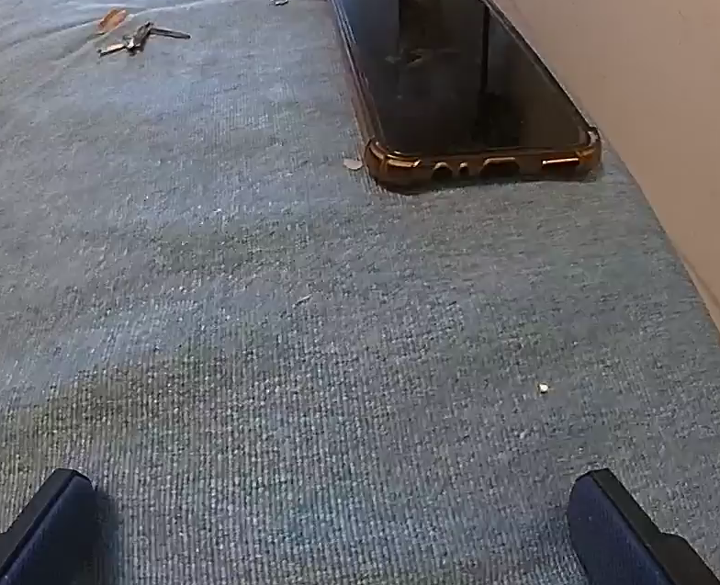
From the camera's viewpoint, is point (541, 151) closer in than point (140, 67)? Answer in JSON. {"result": true}
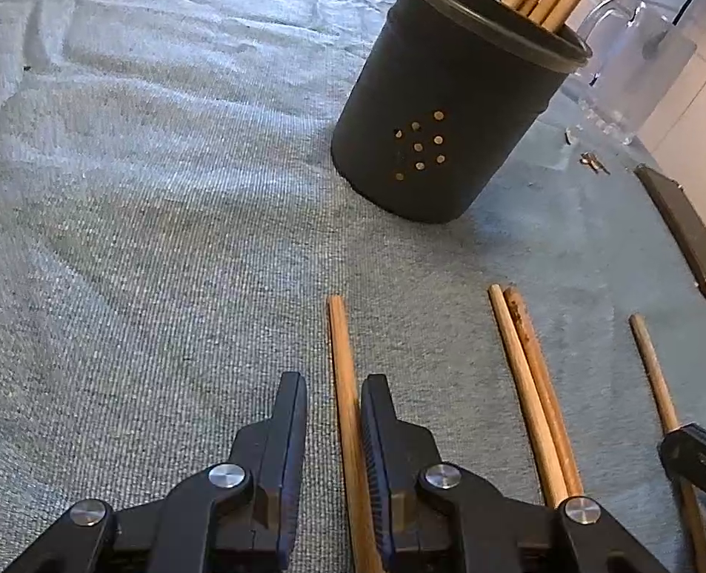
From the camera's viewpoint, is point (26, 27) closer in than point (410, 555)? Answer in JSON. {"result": false}
